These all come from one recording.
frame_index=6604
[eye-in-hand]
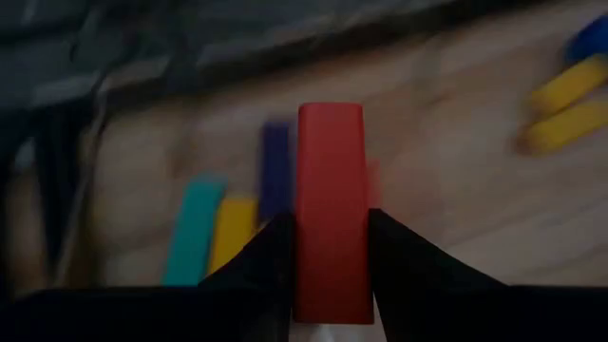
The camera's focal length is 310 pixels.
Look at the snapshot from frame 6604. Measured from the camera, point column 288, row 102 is 0.255 m away.
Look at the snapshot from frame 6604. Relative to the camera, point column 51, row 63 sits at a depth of 0.252 m.
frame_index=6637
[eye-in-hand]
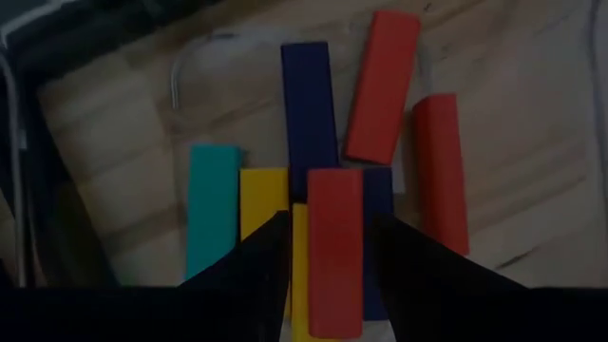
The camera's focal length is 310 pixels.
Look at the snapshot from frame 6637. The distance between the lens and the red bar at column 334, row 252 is 0.138 m.
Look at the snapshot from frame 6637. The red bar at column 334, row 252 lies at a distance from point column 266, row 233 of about 0.061 m.
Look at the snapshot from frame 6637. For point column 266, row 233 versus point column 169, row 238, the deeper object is point column 169, row 238.
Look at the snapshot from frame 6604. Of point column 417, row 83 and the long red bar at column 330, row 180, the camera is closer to the long red bar at column 330, row 180.
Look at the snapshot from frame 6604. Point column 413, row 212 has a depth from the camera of 0.233 m.
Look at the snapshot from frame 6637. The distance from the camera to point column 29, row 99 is 0.168 m.
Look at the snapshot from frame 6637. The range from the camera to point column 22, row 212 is 0.154 m.
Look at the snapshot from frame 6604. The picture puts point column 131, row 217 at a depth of 0.221 m.
